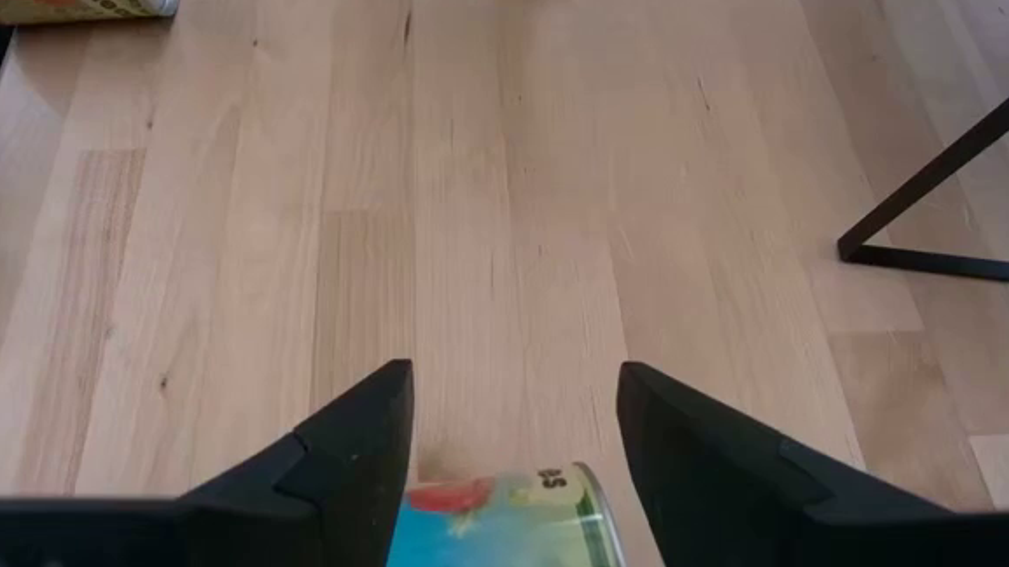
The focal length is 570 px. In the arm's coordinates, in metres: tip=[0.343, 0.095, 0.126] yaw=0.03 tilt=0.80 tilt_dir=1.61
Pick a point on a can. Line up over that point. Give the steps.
Can: at (507, 538)
Where the gripper would land: (496, 482)
Error right in the image ≈ 0.000 m
Error up in the image ≈ -0.023 m
Image right, in the arm's axes = (cos(yaw), sin(yaw)) = (cos(0.03), sin(0.03)) = (1.000, 0.030)
Image up, in the arm's axes = (-sin(yaw), cos(yaw)) = (-0.030, 1.000)
Move = error right * image right + error up * image up = 0.000 * (1.000, 0.030) + (-0.023) * (-0.030, 1.000) = (0.001, -0.023) m
Goal = tip + move = (0.343, 0.095) + (0.001, -0.023) = (0.344, 0.072) m
Distance to move = sqrt(0.001^2 + (-0.023)^2) = 0.023 m
Lined up to begin with (within 0.02 m)? 0.023 >= 0.02, so no
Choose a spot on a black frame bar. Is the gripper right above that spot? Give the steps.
Black frame bar: at (946, 165)
Where the gripper would land: (496, 482)
Error right in the image ≈ 0.172 m
Error up in the image ≈ 0.106 m
Image right, in the arm's axes = (cos(yaw), sin(yaw)) = (cos(0.03), sin(0.03)) = (1.000, 0.030)
Image up, in the arm's axes = (-sin(yaw), cos(yaw)) = (-0.030, 1.000)
Move = error right * image right + error up * image up = 0.172 * (1.000, 0.030) + 0.106 * (-0.030, 1.000) = (0.169, 0.111) m
Goal = tip + move = (0.343, 0.095) + (0.169, 0.111) = (0.512, 0.206) m
Distance to move = sqrt(0.169^2 + 0.111^2) = 0.202 m
Lined up (within 0.02 m)? 0.202 >= 0.02, so no
